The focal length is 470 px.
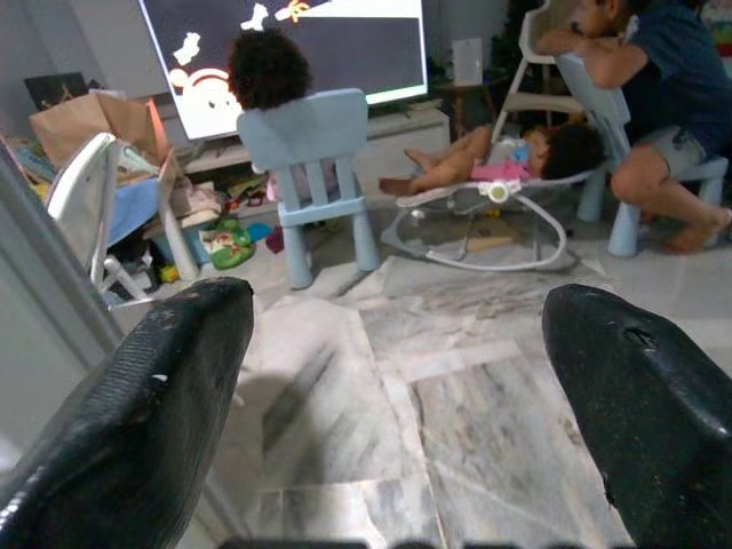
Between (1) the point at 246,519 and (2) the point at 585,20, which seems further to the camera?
(2) the point at 585,20

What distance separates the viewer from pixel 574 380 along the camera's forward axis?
0.089 meters

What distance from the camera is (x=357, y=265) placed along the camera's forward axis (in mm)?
1640

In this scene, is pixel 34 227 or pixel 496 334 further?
pixel 496 334

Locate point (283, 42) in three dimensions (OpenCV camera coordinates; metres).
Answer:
(-0.221, -0.585, 1.155)

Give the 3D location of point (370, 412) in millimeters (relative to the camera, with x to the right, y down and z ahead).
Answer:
(-3, 327, 1107)

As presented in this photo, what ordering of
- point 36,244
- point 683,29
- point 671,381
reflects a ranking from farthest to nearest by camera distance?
point 683,29
point 36,244
point 671,381

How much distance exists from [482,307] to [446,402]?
1.191 ft

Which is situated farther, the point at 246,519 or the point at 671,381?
the point at 246,519

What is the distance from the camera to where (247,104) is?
3.919ft

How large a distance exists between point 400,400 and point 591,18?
1.148 m

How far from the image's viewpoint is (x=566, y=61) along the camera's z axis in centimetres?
139.3

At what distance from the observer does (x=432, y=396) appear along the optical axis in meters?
1.118

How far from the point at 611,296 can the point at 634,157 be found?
1.387 m

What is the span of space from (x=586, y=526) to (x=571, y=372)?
0.924 metres

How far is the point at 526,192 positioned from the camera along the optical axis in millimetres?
1398

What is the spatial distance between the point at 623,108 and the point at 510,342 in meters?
0.698

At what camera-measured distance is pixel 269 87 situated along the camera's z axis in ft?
3.836

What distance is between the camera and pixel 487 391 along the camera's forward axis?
1104 millimetres

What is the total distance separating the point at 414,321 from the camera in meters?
1.349

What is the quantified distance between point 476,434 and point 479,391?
0.389 ft

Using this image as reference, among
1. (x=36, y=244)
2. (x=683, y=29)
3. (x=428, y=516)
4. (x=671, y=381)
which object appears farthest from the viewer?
(x=683, y=29)

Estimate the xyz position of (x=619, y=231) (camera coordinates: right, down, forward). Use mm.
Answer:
(765, -135, 1419)
